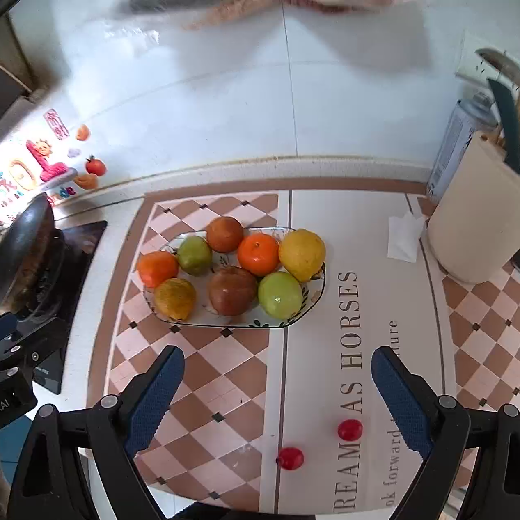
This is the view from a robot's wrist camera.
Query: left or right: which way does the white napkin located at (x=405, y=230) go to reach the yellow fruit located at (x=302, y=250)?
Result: Left
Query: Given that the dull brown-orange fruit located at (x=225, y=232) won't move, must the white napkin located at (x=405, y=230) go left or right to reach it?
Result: Left
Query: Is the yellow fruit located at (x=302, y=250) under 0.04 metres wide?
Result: No
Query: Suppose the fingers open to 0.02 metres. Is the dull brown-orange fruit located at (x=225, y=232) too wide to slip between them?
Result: Yes
